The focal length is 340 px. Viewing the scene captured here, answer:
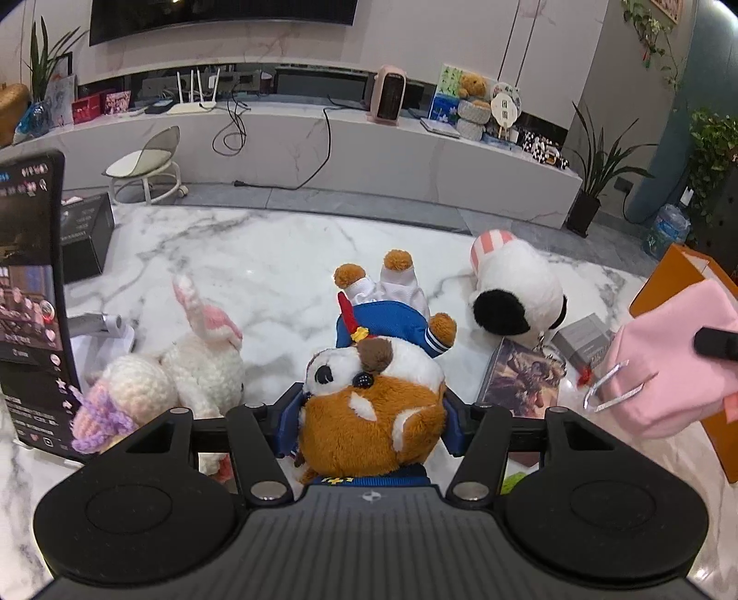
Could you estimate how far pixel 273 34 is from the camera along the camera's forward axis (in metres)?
1.052

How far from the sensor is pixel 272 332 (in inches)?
9.97

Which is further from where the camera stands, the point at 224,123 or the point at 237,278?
the point at 224,123

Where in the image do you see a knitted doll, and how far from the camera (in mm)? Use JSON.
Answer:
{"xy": [120, 397], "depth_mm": 108}

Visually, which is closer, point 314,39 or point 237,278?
point 237,278

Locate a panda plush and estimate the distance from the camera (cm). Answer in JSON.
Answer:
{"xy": [517, 291], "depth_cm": 25.2}

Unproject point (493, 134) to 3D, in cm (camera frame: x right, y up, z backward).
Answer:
(54.7, 77.8, -132.8)

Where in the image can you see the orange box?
(669, 277)

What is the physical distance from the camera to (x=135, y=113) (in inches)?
41.22

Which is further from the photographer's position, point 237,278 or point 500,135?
point 500,135

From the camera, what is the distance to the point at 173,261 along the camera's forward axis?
0.290 metres

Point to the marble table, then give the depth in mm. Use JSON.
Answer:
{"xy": [277, 268], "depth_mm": 308}

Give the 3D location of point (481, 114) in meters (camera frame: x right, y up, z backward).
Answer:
(0.466, 0.819, -1.234)

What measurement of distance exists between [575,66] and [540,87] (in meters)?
0.259

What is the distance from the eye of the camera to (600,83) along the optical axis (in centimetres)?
121.3

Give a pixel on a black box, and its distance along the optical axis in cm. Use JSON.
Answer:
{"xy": [88, 236], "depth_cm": 22.9}

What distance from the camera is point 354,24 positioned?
106.1 cm

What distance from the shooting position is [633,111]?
1296 mm

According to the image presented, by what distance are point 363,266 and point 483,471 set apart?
10.97 inches

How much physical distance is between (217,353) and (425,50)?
153.9 cm

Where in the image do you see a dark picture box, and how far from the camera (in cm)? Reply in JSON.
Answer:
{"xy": [521, 379], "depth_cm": 22.9}

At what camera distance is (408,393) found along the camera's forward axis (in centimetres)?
11.7

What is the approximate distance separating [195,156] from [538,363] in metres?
1.388
